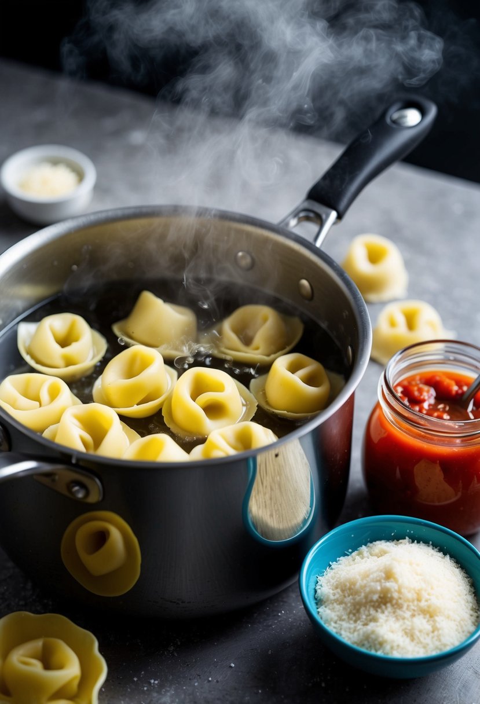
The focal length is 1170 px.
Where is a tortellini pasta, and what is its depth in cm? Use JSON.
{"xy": [255, 334], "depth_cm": 65.1}
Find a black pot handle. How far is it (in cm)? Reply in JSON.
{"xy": [374, 151], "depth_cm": 65.3}
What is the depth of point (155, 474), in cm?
49.7
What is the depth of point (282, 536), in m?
0.542
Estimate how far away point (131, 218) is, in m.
0.633
